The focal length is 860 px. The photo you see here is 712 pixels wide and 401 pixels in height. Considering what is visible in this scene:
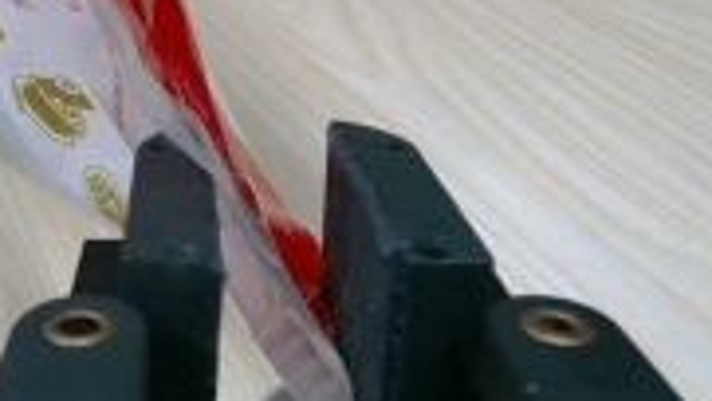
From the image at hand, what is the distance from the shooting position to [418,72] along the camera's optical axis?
0.36 meters

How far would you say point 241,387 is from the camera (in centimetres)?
27.1

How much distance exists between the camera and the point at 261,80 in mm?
363

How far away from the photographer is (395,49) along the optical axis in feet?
1.21

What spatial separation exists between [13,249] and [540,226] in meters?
0.19

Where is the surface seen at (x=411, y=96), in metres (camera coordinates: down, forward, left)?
(-0.042, 0.349, -0.021)

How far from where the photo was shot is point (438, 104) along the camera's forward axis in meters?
0.34

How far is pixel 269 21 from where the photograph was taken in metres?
0.39

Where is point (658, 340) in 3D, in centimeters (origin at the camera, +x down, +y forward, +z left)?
(4.0, 27.2, -8.6)

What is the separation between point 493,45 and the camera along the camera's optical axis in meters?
0.36

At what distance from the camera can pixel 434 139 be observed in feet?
1.09

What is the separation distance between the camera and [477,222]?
30.5 centimetres

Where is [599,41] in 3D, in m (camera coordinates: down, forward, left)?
(-0.064, 0.359, -0.095)
